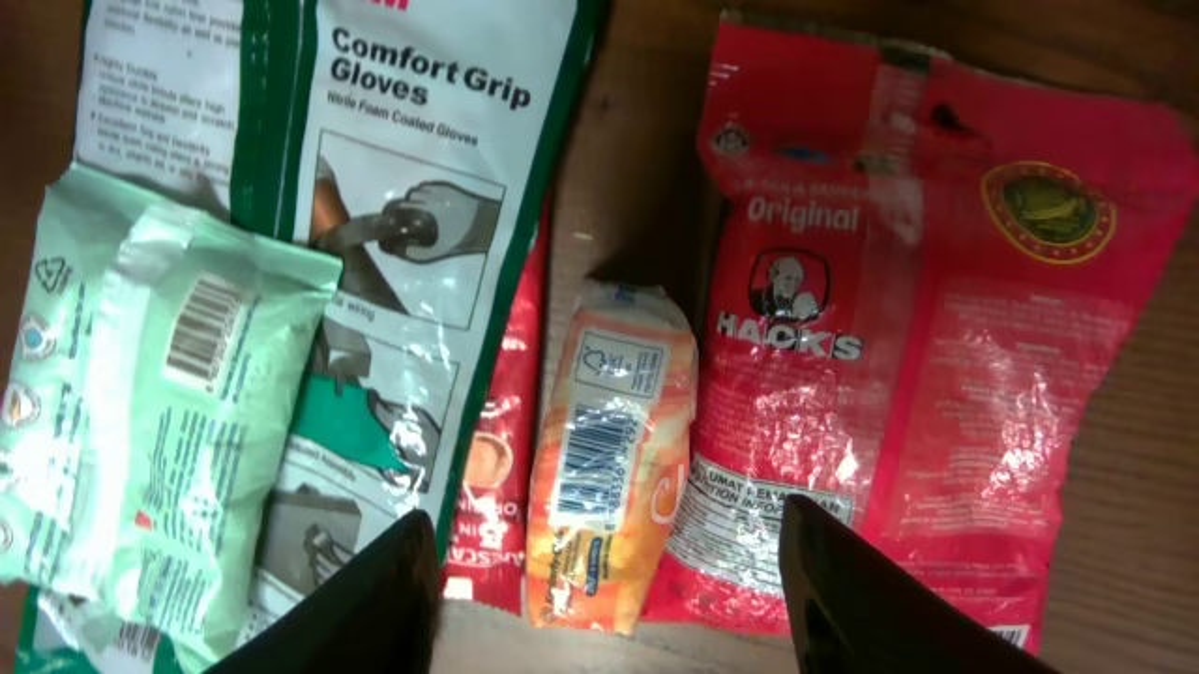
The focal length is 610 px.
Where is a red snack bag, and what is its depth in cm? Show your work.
Pixel: (960, 199)
Endpoints: (708, 323), (1104, 372)
Apparent span = √((1104 − 708)² + (372 − 323)²) = 399 px
Physical span ≈ 8.7 cm
Distance = focal length × physical span ÷ apparent span = 610 × 8.7 ÷ 399 = 13.3 cm
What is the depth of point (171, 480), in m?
0.160
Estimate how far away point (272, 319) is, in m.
0.152
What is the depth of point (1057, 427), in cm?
13.5
